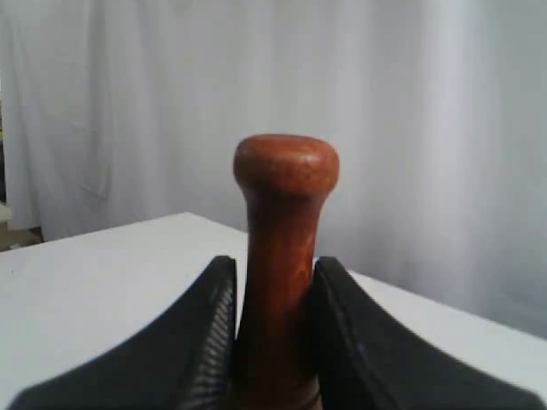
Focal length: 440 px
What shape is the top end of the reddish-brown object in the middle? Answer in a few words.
A wide, rounded knob

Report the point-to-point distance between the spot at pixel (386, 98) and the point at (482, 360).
14.7 in

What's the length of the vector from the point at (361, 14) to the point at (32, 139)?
51.5 in

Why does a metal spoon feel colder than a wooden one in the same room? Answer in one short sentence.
Metal conducts heat away from your hand faster than wood does.

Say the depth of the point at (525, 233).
22.9 in

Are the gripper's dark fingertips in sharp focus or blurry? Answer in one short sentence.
The gripper's dark fingertips look blurry.

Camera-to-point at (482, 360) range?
19.3 in

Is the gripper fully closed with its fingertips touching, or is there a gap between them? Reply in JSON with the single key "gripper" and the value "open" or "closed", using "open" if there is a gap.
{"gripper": "open"}

